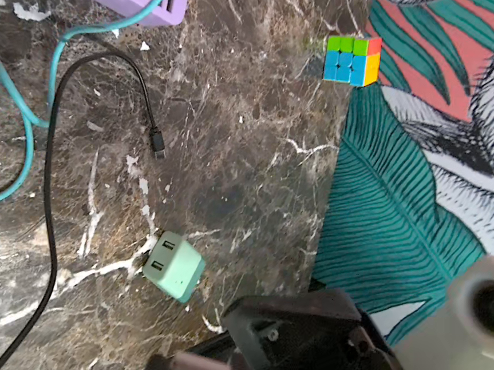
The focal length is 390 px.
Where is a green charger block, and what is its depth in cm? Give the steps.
Location: (174, 262)
Edges: (152, 249), (198, 280)
Size in the image = sqrt((198 - 152)^2 + (280 - 249)^2) = 55 px
True size ≈ 4.7 cm
Distance from the camera = focal length * true size / size in the image = 390 * 4.7 / 55 = 33.3 cm
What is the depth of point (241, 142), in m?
0.403
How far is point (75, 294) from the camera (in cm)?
26.9
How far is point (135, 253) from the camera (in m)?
0.309
